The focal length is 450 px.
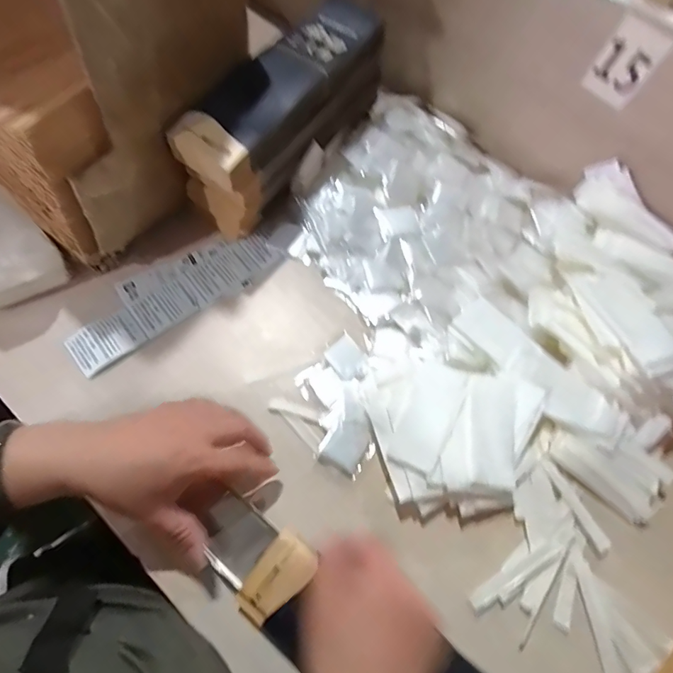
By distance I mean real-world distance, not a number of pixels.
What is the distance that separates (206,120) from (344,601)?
0.43 m

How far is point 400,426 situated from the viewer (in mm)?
405

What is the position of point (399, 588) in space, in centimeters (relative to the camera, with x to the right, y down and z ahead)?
(4.1, 16.5, 29.2)

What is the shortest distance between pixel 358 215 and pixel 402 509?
1.028 feet

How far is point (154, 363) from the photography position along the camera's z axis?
1.522 ft

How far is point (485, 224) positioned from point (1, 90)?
505 millimetres

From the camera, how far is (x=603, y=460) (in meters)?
0.42

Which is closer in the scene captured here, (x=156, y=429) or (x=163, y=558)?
(x=156, y=429)

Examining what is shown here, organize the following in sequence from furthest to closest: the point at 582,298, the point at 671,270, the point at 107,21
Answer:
the point at 671,270, the point at 582,298, the point at 107,21

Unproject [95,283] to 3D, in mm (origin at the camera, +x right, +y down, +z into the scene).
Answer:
(-273, -60, 499)

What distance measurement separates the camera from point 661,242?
50.4 cm

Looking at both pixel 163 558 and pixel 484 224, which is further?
pixel 484 224

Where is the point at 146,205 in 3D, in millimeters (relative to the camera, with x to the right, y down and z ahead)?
(-198, -136, 460)

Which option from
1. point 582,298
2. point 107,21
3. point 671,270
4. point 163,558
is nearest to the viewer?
point 107,21

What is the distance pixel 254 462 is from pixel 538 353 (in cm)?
28.8

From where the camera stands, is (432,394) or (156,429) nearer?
(156,429)

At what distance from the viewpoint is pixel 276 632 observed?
1.128ft

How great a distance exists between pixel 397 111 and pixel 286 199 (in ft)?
0.63

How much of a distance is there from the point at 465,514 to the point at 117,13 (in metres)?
0.49

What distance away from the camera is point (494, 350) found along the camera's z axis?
0.45 metres

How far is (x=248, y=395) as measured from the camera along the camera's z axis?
0.44 meters

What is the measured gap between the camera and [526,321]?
47.5 centimetres

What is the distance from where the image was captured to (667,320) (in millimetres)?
425
